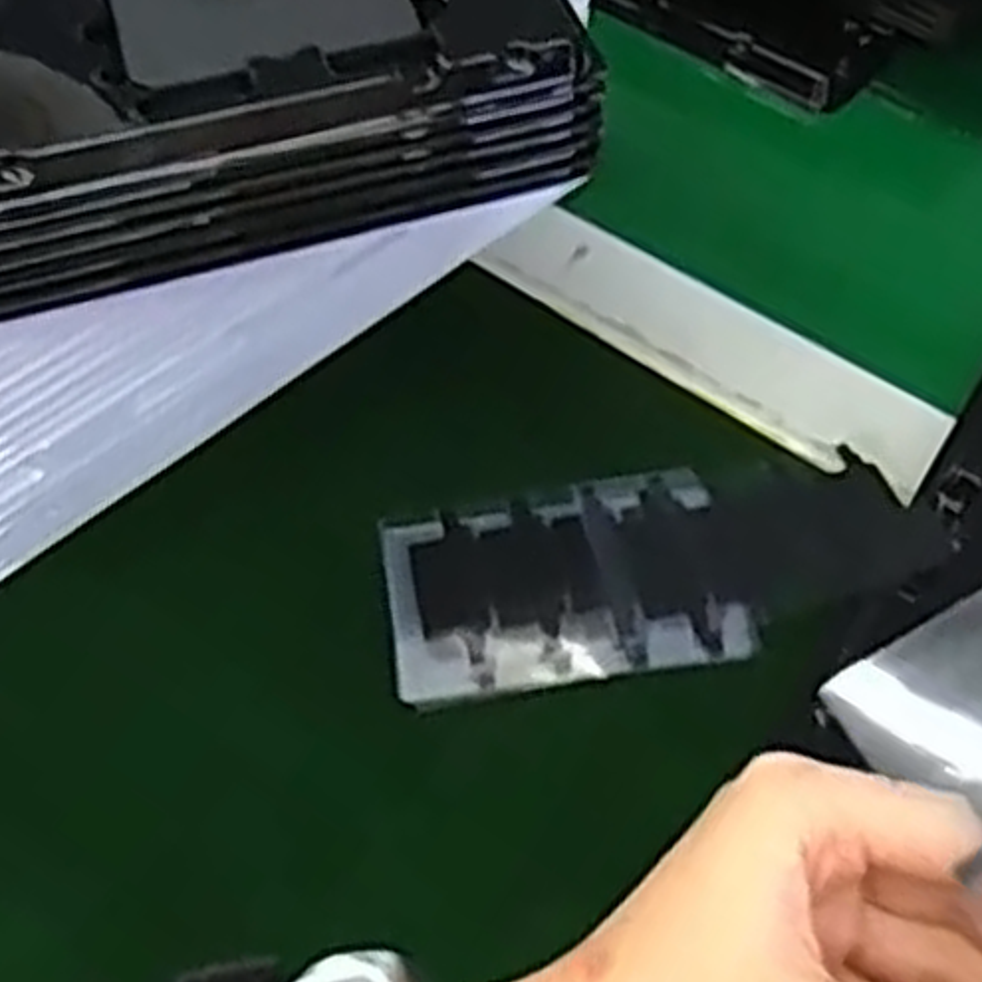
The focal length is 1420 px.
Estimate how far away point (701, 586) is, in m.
0.41
